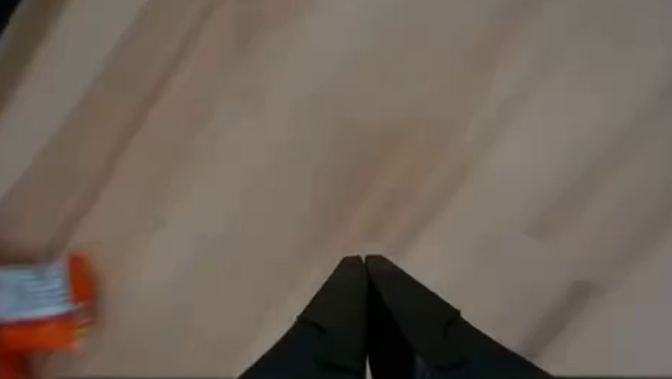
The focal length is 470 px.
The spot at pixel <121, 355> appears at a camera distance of 0.192 meters.
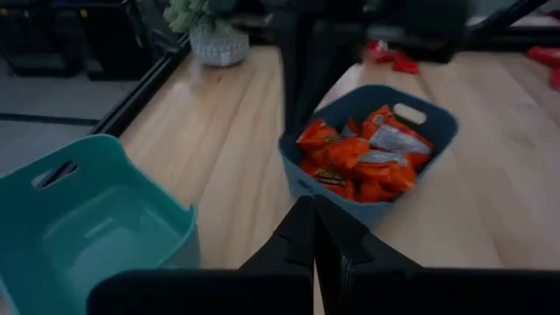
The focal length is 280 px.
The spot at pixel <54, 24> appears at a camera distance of 2.060 meters.
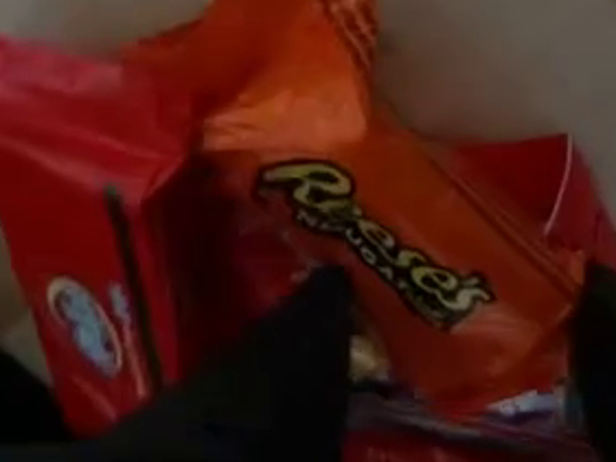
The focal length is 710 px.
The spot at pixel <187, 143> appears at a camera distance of 0.084 meters.
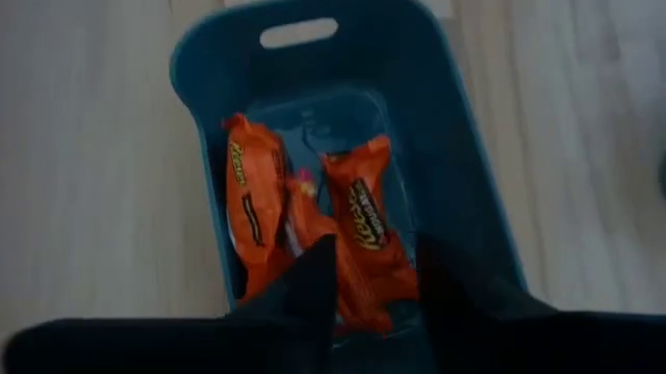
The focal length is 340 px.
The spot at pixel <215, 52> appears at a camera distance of 0.138 meters.
